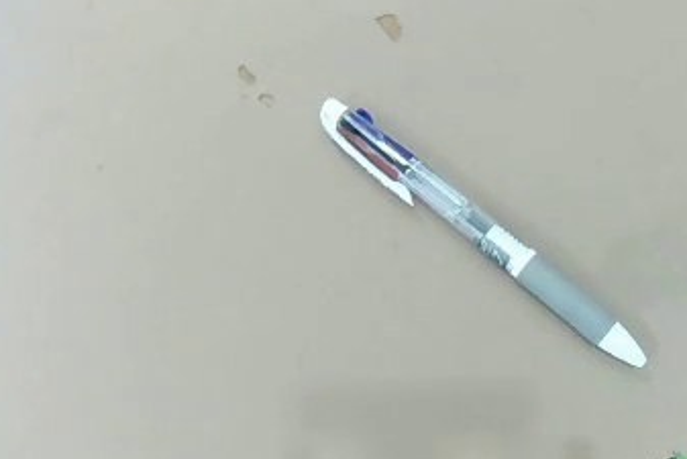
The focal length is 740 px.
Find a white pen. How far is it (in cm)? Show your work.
Pixel: (484, 233)
Edges: (324, 106), (639, 367)
Apparent size = √((639 - 324)² + (367 - 106)²) = 409 px
Physical size ≈ 14.1 cm
Depth = focal length × physical size / apparent size = 740 × 14.1 / 409 = 25.5 cm
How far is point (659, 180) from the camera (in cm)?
24.4
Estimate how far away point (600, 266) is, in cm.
24.4
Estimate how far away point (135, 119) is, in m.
0.275
